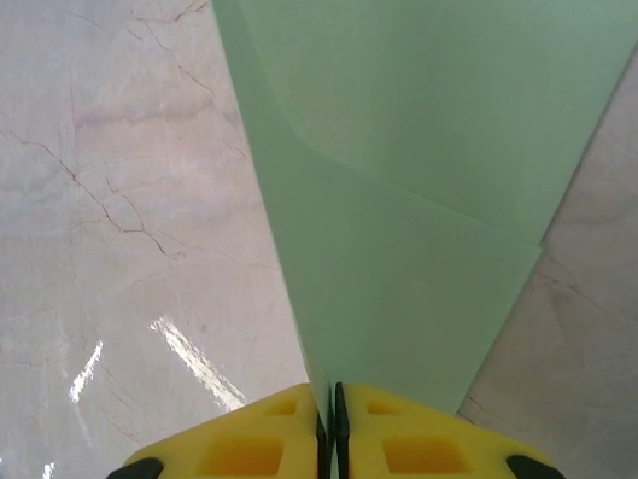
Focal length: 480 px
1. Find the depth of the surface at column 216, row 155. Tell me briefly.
That's 130 mm.
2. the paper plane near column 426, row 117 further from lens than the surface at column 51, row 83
no
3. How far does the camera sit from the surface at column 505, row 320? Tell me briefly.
Estimated at 93 mm.
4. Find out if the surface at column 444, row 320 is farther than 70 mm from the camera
yes
